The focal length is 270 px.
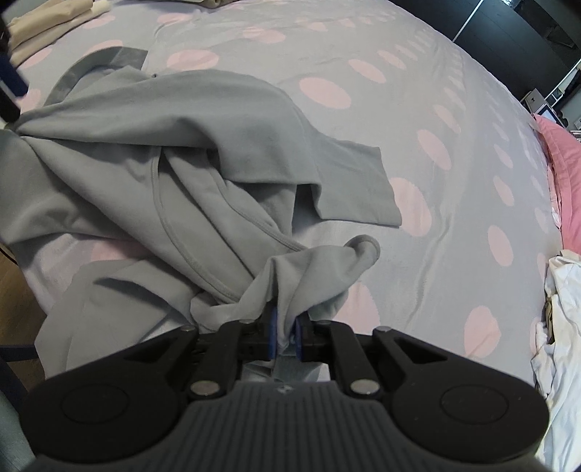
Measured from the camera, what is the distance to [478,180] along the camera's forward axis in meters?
0.37

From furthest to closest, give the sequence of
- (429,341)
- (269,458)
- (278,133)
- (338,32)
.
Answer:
(338,32), (429,341), (278,133), (269,458)

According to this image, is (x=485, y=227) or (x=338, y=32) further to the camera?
(x=338, y=32)

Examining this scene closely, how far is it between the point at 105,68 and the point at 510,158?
2.670ft

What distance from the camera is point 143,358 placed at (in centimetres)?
7.3

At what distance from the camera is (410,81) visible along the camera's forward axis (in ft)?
1.47

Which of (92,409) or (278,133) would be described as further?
(278,133)

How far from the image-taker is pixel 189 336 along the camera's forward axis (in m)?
0.09

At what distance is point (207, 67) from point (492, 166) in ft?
1.76

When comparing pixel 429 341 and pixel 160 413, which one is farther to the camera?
pixel 429 341

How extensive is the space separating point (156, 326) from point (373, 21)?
93.8cm

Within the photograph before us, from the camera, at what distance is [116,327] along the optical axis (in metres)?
0.17

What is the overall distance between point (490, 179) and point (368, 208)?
32.4 cm

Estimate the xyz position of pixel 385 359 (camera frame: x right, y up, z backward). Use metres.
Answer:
(0.031, -0.036, -0.077)

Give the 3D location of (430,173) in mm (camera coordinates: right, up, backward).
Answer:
(196, 98, -328)

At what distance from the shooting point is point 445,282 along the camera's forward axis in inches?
10.20

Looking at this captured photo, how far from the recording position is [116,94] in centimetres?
16.4

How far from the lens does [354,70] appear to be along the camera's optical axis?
0.39m

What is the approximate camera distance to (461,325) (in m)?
0.24

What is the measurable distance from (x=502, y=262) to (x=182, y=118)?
1.402 feet

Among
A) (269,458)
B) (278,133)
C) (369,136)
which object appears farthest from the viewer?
(369,136)

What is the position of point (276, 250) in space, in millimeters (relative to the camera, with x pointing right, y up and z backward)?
(-7, -3, -163)

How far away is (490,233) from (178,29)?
23.65 inches
